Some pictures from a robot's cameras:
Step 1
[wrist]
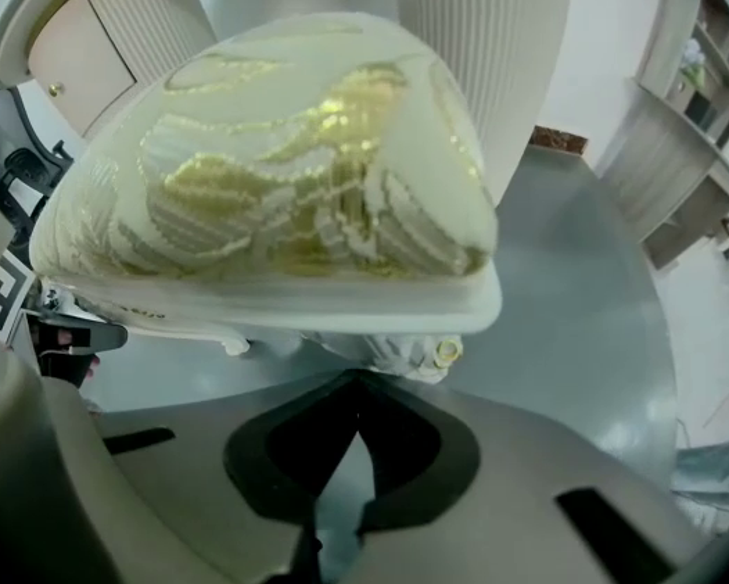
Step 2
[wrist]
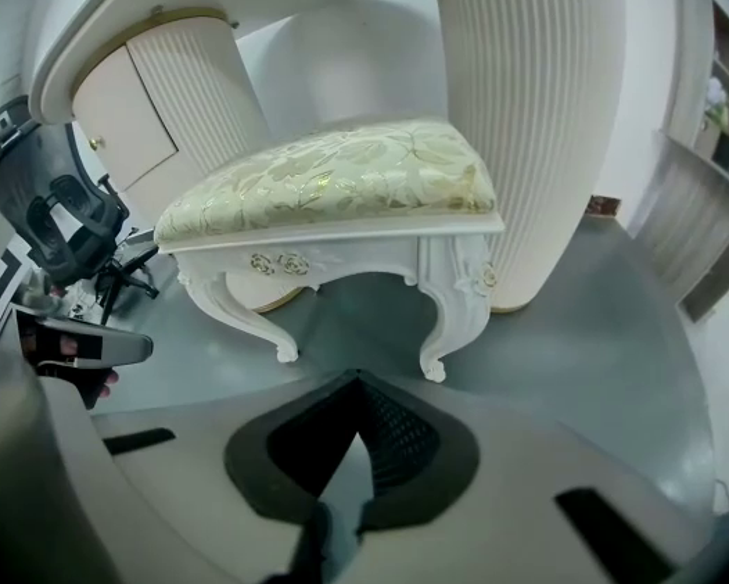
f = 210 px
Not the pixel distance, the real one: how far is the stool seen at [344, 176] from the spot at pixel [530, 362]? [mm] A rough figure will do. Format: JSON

{"value_mm": 509}

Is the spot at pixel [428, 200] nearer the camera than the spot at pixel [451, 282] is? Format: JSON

{"value": true}

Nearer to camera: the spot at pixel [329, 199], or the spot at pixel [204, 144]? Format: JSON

{"value": "spot at pixel [329, 199]"}

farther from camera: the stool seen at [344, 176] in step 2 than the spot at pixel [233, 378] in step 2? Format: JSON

{"value": false}

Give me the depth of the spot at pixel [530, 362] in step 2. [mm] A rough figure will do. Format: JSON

{"value_mm": 382}

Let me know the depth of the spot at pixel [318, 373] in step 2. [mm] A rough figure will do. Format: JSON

{"value_mm": 448}

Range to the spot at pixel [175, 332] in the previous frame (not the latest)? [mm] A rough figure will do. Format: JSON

{"value_mm": 256}

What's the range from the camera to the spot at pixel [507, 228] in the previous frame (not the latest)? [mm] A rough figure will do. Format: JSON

{"value_mm": 468}

